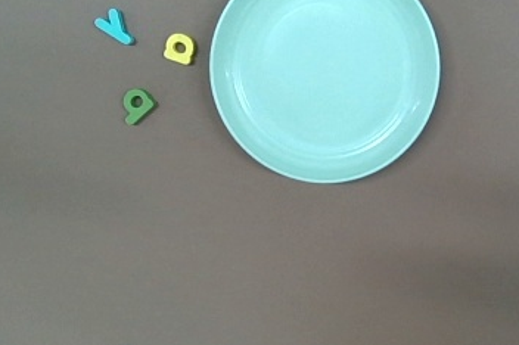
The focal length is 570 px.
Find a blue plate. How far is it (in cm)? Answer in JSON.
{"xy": [326, 50], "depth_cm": 50.9}
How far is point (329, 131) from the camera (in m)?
0.53
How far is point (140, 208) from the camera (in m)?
0.55
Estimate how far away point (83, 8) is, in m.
0.51
